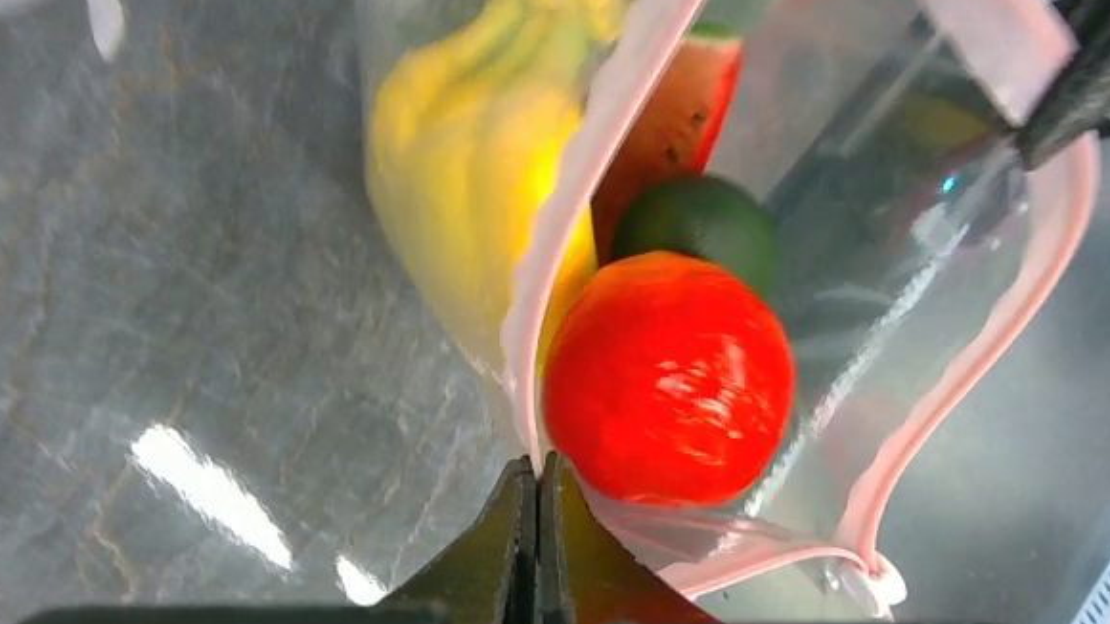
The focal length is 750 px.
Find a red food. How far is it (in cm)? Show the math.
Position in the image: (666, 381)
Opposite edges: (668, 253), (668, 504)
Size in pixels = 504 − 253 = 251 px
Actual size ≈ 7.2 cm
Depth = focal length × actual size / size in pixels = 750 × 7.2 / 251 = 21.5 cm
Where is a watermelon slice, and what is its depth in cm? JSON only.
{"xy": [672, 138], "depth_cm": 26.0}
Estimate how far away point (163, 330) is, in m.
0.387
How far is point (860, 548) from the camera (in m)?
0.193
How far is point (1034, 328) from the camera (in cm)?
61.8
